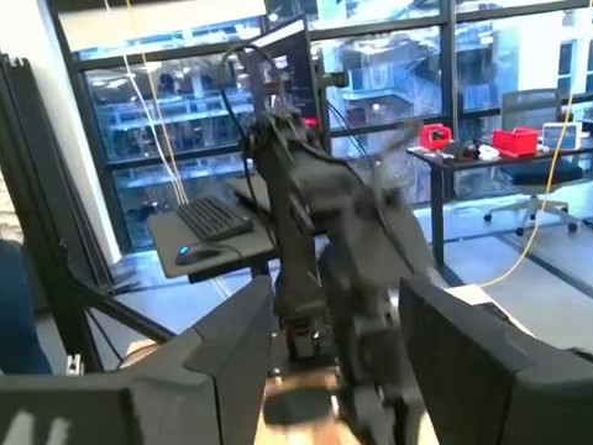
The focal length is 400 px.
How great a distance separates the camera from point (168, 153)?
3632 mm

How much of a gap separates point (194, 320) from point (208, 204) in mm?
1306

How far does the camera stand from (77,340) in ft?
2.095

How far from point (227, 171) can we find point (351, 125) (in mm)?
1224

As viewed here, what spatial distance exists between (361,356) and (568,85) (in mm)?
4536

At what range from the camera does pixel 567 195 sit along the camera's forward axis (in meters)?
3.811

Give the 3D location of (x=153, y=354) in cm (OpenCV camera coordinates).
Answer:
(-2.3, 2.1, 6.5)

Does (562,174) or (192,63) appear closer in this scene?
(562,174)

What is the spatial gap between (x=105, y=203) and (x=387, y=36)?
290.4 centimetres

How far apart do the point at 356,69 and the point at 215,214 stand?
271.3 centimetres

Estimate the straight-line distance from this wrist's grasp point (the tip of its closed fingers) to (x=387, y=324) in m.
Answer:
0.215

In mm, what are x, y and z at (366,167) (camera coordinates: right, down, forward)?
(67, -53, 385)

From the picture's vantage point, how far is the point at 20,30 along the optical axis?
2992 mm

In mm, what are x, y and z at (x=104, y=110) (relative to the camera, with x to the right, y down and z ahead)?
(-1685, -981, 3511)

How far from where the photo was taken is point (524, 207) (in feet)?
11.412

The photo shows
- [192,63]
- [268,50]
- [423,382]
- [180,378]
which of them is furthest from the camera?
[192,63]

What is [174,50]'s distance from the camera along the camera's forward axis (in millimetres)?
3423

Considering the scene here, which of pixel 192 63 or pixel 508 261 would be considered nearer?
pixel 508 261

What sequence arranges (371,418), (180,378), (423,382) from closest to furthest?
(180,378) → (423,382) → (371,418)

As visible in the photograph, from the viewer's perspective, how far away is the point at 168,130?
360.4 centimetres

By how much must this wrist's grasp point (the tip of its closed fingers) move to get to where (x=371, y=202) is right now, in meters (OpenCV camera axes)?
(0.050, -0.036, 0.222)

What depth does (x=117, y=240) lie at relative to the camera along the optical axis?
365.6 centimetres

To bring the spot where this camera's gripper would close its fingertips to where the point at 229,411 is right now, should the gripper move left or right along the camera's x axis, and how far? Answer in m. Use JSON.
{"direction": "left", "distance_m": 0.023}

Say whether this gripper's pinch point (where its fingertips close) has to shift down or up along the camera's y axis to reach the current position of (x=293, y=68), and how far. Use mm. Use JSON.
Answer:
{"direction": "up", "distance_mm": 500}

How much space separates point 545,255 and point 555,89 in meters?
1.665

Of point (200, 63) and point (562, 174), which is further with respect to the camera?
point (200, 63)

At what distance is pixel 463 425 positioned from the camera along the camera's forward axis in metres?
0.071
